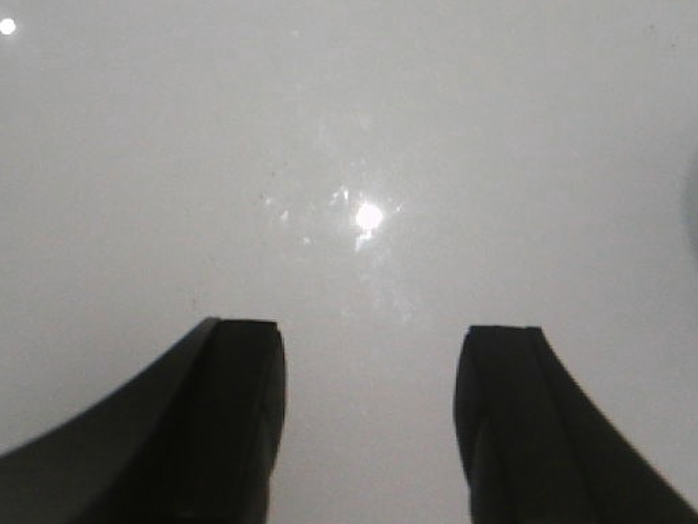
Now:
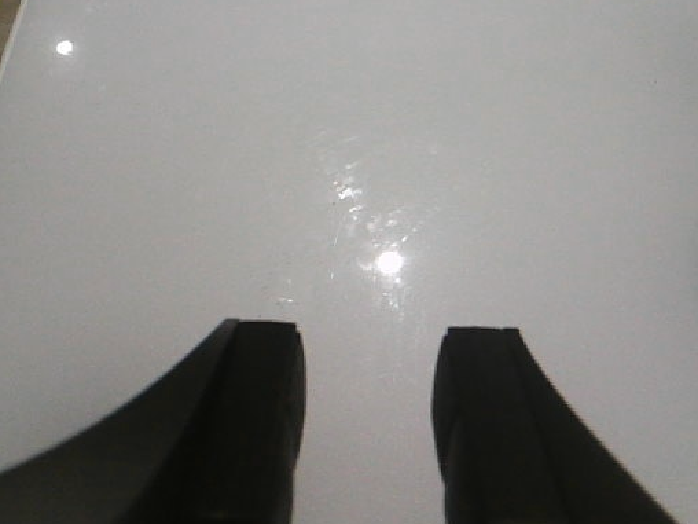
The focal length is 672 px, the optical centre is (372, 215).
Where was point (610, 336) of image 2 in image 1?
[563, 315]
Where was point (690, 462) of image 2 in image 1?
[656, 450]
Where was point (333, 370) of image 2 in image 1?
hidden
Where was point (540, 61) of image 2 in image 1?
[471, 5]
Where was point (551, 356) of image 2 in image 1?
hidden
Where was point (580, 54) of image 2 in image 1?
out of view
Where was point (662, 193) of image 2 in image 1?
[611, 146]
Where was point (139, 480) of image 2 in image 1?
on the gripper
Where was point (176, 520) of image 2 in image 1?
on the gripper
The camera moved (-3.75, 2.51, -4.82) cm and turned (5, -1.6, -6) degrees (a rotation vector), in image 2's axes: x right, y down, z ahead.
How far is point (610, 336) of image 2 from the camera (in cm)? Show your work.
Same point in image 1: (563, 315)
Lens distortion: small
With the camera's turn undone = (563, 315) rotated by (-5, 1.6, 6) degrees = (572, 398)
Shift in y = 398 − 336 = 62 px
Pixels from centre = 398 − 215 = 183 px
Depth = (focal length × move down − pixels from centre × move ahead) / shift = (672 × 2.51 − 183 × (-4.82)) / 62 = (1686.72 − (-882.06)) / 62 = 2568.78 / 62 = 41.4 cm
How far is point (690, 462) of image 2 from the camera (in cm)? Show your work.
Same point in image 1: (656, 450)
Lens distortion: small
With the camera's turn undone = (656, 450) rotated by (-5, 1.6, 6) degrees = (659, 553)
Shift in y = 553 − 462 = 91 px
Pixels from centre = 553 − 215 = 338 px
Depth = (focal length × move down − pixels from centre × move ahead) / shift = (672 × 2.51 − 338 × (-4.82)) / 91 = (1686.72 − (-1629.16)) / 91 = 3315.88 / 91 = 36.4 cm
